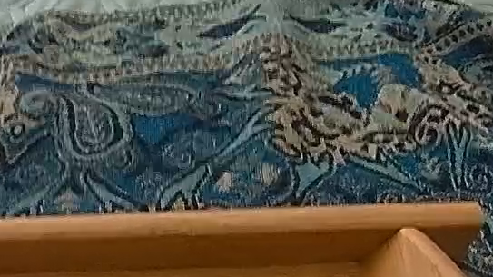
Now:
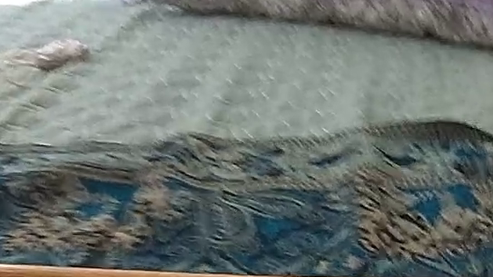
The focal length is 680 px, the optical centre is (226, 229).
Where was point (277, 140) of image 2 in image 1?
[157, 9]
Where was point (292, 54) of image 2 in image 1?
out of view
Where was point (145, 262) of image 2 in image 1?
out of view
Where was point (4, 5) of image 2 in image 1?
out of view
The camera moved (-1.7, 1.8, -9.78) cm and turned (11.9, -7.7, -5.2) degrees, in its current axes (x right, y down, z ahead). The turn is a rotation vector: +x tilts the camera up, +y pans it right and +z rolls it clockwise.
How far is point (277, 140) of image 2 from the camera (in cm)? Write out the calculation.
Same point in image 1: (157, 9)
Lens distortion: too large to triangulate
Estimated depth ≈ 51.4 cm
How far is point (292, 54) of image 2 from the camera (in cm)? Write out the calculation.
Same point in image 1: out of view, so can't triangulate
Estimated depth ≈ 72.3 cm
